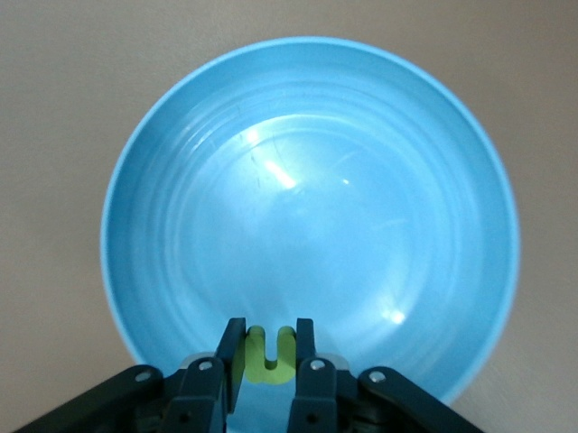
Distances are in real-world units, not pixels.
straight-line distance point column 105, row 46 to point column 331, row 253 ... 17.5 centimetres
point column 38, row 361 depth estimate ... 20.0 centimetres
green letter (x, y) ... column 284, row 361
